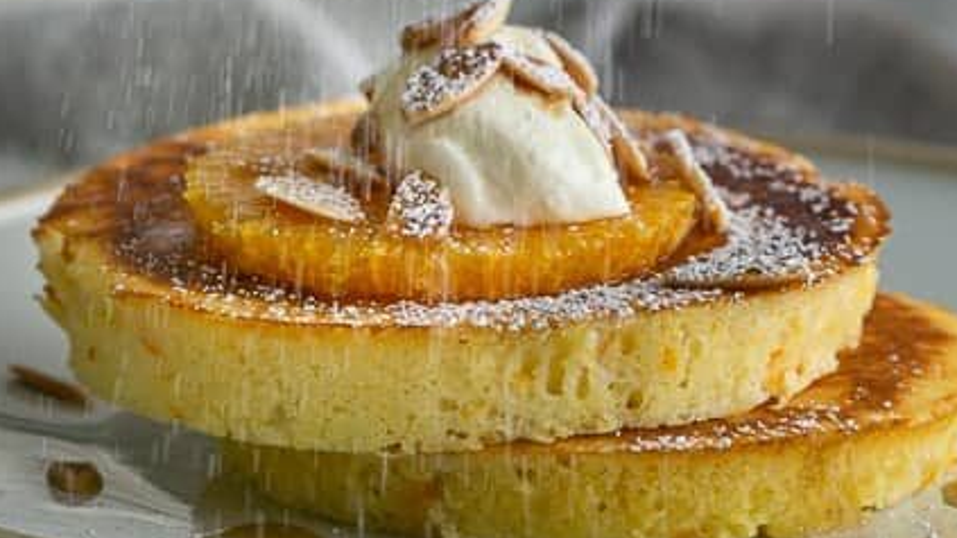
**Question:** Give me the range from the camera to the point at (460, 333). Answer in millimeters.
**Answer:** 730 mm.

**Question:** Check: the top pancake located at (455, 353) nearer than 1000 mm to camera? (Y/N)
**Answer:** Y.

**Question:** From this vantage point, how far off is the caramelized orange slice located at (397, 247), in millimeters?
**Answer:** 747 mm.

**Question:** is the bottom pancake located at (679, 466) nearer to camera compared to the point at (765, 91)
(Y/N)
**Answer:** Y.

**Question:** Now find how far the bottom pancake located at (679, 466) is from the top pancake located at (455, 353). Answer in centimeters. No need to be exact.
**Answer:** 3 cm.

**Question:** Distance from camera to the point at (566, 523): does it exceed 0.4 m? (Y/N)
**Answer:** Y.

